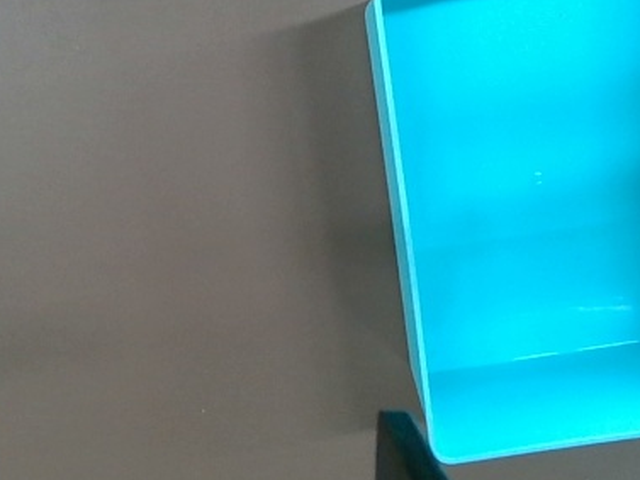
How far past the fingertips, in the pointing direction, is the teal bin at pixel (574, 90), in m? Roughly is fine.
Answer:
0.32
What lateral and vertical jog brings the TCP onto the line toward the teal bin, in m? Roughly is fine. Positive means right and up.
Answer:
(0.26, 0.09)
